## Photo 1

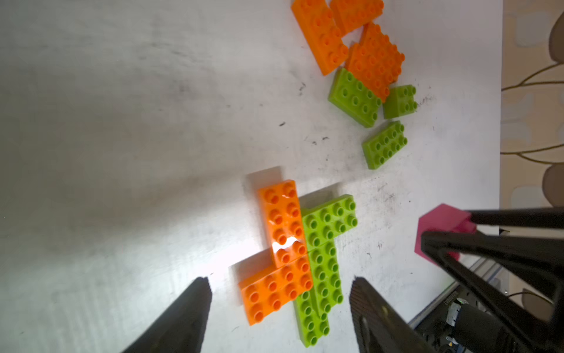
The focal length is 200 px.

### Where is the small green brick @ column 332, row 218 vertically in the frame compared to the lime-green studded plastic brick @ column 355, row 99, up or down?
down

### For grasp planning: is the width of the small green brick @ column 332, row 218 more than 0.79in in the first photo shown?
yes

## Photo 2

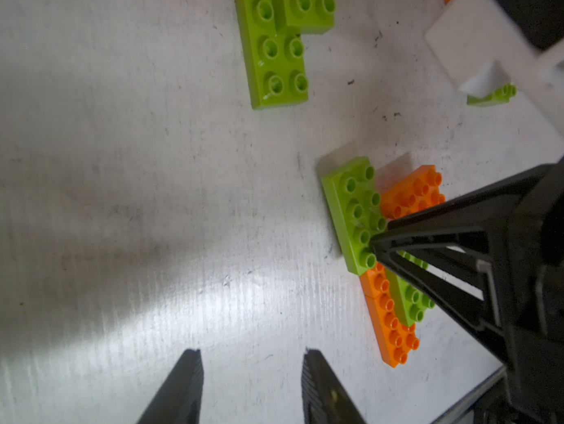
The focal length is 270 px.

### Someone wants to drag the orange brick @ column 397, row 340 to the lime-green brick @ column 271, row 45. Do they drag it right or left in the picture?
left

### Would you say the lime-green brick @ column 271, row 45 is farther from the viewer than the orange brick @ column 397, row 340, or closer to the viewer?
closer

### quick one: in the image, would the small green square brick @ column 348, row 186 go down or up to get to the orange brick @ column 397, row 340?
down

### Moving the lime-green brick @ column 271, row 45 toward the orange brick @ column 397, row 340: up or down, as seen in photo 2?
down

